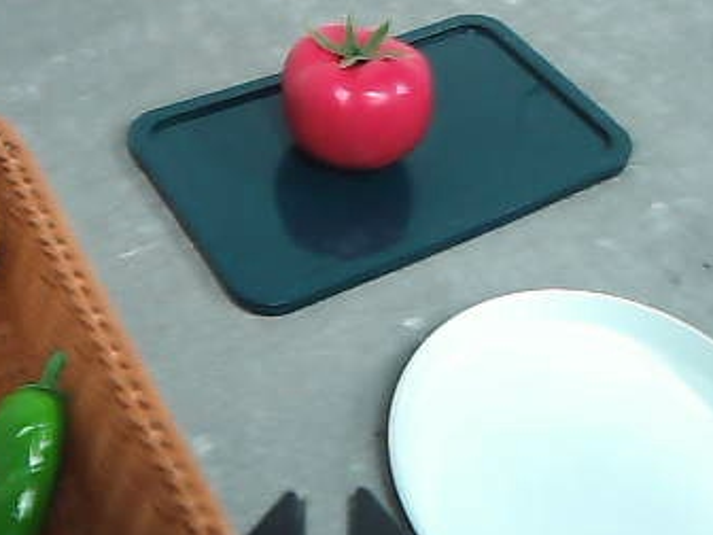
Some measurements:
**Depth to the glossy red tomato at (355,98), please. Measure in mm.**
Roughly 503 millimetres from the viewpoint.

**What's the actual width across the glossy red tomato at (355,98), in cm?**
The glossy red tomato at (355,98): about 8.1 centimetres.

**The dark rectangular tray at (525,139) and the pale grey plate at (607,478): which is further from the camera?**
Farther: the dark rectangular tray

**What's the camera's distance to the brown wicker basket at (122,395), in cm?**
36.8 centimetres.

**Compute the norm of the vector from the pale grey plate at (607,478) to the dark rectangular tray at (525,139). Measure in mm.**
Just about 228 millimetres.

